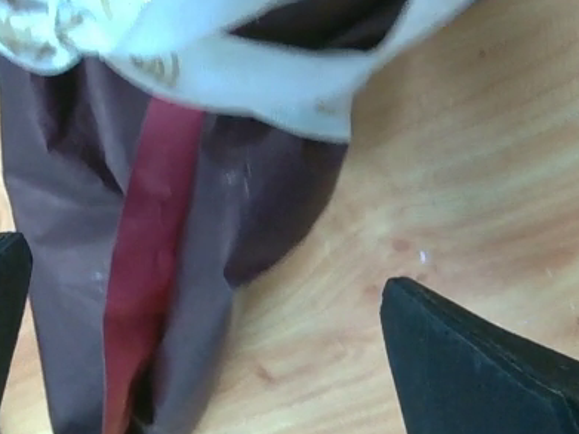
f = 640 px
In the depth comparison of pixel (239, 18) and pixel (113, 190), the closer one is pixel (239, 18).
Out of pixel (114, 98) and pixel (208, 12), closest to the camera is pixel (208, 12).
The distance from the camera to pixel (357, 215) is 20.3 centimeters.
The actual distance between pixel (114, 98) and pixel (113, 190) is close to 3.6 centimeters.
Measured from the camera, pixel (265, 153) is 14.9 centimeters away.
The estimated depth of pixel (234, 24) from the camera is 12.9 centimeters.
